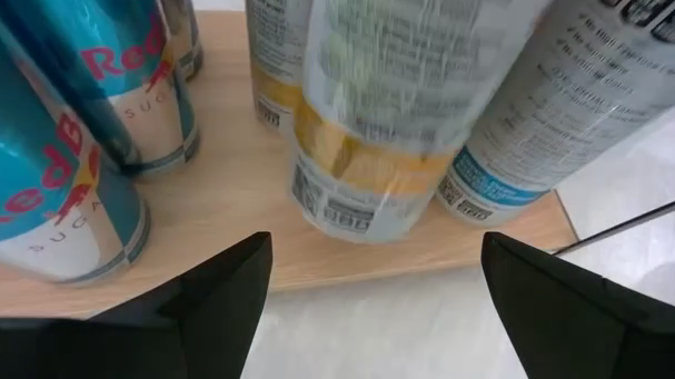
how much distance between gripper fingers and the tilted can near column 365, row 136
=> 3.4 centimeters.
